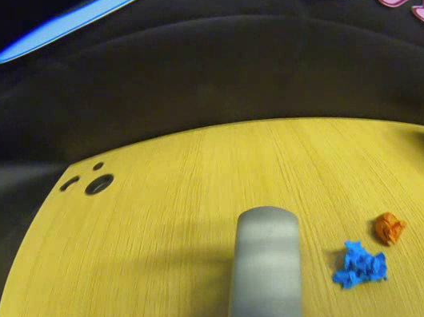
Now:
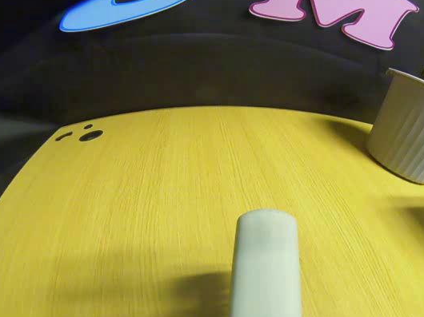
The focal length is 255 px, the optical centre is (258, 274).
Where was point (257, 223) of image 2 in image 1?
moved
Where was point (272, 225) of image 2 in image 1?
moved
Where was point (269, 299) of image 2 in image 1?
moved
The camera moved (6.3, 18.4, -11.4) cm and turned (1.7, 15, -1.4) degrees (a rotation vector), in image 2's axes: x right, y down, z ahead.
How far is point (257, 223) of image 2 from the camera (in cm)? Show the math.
Same point in image 1: it moved, so can't triangulate
Depth by eye ~ 14.5 cm
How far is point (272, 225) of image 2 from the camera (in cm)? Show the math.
Same point in image 1: it moved, so can't triangulate
Depth by eye ~ 14.4 cm
